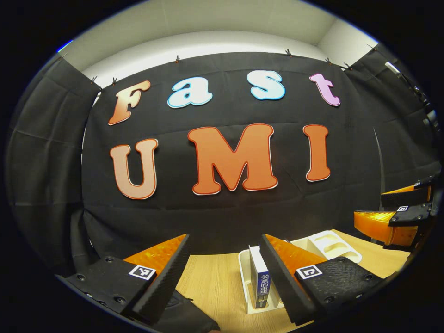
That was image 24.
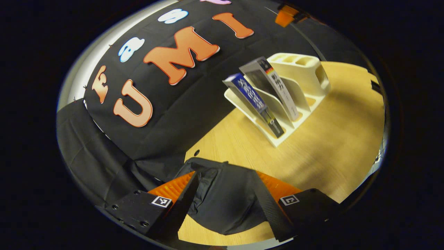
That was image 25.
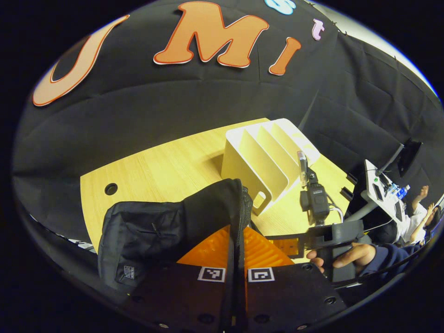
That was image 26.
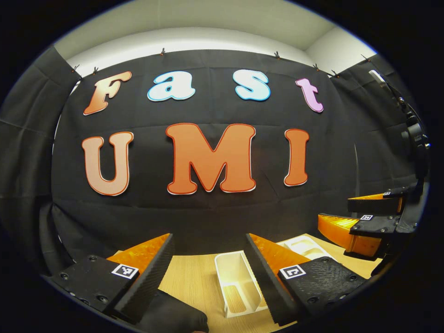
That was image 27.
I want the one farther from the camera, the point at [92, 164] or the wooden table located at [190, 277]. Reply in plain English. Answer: In terms of distance to the camera, between the point at [92, 164] and the wooden table located at [190, 277] the larger belongs to the point at [92, 164].
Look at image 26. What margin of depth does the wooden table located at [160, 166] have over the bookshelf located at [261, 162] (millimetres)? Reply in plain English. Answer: Along the viewing axis, the wooden table located at [160, 166] lies beyond the bookshelf located at [261, 162] by 70 mm.
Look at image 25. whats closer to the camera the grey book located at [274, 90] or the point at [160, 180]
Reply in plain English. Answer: In the comparison between the grey book located at [274, 90] and the point at [160, 180], the closer to the camera is the grey book located at [274, 90].
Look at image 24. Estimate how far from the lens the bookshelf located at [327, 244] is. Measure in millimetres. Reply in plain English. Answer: The camera sees the bookshelf located at [327, 244] at a depth of 330 mm.
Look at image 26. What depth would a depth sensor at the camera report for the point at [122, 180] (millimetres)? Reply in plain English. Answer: From the lens, the point at [122, 180] is about 440 mm away.
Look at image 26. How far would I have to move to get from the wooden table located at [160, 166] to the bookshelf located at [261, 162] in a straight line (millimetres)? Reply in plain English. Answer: distance from the wooden table located at [160, 166] to the bookshelf located at [261, 162] is roughly 356 mm
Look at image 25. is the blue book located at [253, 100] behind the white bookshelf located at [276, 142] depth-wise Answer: No
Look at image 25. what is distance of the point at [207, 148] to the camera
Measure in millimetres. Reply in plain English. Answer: By my estimate, the point at [207, 148] is 620 mm from the camera.
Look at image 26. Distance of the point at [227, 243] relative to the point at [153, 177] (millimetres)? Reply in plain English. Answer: The segment joining the point at [153, 177] and the point at [227, 243] has a length of 441 mm.
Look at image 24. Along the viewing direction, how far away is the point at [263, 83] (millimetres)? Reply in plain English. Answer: By my estimate, the point at [263, 83] is 615 mm from the camera.
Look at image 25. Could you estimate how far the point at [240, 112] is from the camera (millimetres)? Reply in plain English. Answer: The estimated depth of the point at [240, 112] from the camera is 637 mm.
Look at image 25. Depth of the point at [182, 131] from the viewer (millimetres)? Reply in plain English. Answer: The distance from the camera to the point at [182, 131] comes out to 730 mm.
